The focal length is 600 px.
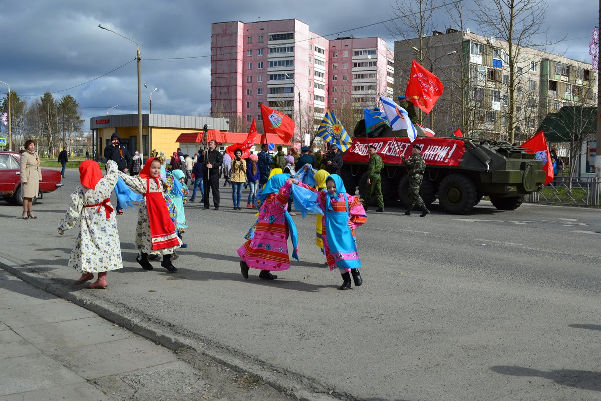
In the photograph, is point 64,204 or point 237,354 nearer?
point 237,354

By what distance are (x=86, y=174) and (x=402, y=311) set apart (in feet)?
12.9

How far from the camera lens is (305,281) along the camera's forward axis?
776 cm

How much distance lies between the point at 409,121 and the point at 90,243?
10838 millimetres

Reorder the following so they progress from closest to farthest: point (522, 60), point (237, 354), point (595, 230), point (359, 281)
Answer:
1. point (237, 354)
2. point (359, 281)
3. point (595, 230)
4. point (522, 60)

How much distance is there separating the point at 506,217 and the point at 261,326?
11603 mm

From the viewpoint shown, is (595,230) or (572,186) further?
(572,186)

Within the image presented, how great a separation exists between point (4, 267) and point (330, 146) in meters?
10.3

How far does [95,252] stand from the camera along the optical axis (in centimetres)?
702

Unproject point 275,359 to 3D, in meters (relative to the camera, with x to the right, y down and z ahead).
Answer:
(-0.20, 1.26, 4.75)

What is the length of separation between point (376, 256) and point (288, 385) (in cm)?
561

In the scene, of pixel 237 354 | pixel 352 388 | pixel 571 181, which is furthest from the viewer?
pixel 571 181

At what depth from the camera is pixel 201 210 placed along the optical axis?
1708 centimetres

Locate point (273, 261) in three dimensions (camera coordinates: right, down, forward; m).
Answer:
(-0.34, 0.76, 7.51)

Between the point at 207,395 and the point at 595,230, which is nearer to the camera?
the point at 207,395

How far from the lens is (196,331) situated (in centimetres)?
550

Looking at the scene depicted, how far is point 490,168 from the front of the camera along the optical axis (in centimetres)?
1552

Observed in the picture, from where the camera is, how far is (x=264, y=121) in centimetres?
2067

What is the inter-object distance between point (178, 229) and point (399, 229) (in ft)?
17.7

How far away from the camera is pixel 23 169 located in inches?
597

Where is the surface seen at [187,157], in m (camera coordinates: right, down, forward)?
(-5.24, -1.98, 27.70)

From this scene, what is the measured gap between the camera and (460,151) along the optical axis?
52.8ft

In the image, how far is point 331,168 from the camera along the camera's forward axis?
674 inches
